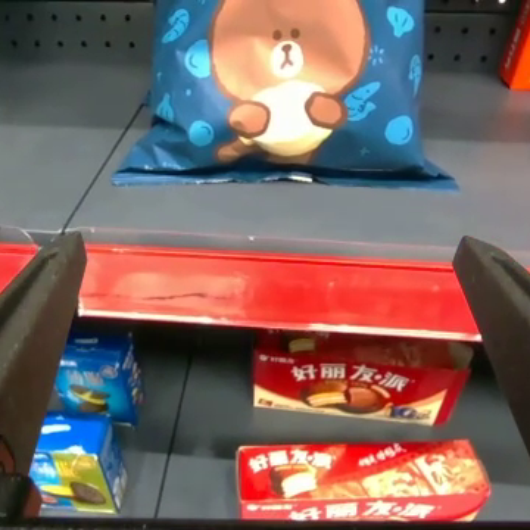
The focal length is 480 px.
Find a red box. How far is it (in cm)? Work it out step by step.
Location: (415, 480)
Edges: (237, 480), (488, 480)
Apparent size = 488 - 237 = 251 px
Real size ≈ 25.1 cm
Depth = focal length * real size / apparent size = 480 * 25.1 / 251 = 48.0 cm
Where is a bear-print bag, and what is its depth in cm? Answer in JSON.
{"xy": [286, 89], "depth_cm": 27.1}
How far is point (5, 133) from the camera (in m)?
0.369
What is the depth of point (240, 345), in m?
0.720
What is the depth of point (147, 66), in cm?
48.7
